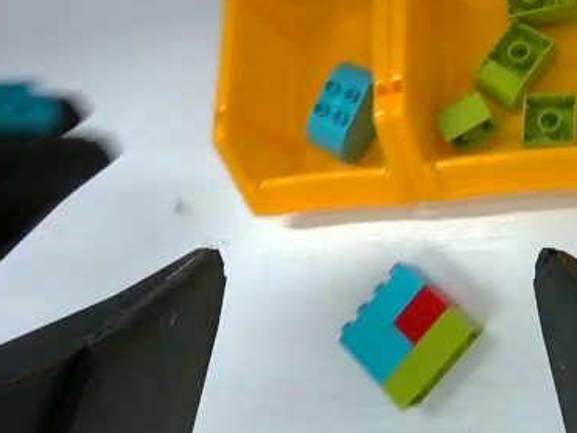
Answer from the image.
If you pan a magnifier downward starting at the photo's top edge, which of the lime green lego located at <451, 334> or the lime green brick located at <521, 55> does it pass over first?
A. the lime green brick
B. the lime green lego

A.

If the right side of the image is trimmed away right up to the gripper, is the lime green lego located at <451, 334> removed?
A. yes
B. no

A.

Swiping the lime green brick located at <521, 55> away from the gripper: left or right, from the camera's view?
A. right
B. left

A.

